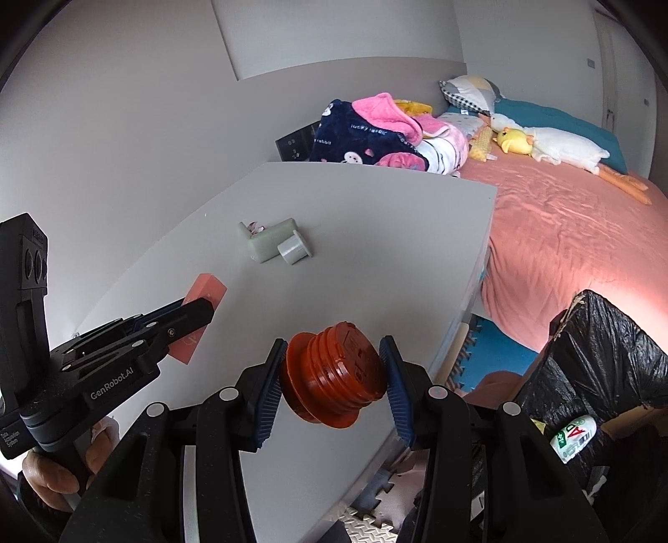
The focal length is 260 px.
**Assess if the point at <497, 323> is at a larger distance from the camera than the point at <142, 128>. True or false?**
True

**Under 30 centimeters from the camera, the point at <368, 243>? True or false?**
True

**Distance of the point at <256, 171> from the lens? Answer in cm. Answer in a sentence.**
The depth is 52.2 centimeters.

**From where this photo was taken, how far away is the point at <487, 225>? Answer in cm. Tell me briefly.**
Depth: 24.3 centimeters.

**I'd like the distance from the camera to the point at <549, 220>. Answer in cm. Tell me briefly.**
About 60.7 centimeters from the camera.

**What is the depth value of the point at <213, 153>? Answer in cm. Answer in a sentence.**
That's 44.1 centimeters.

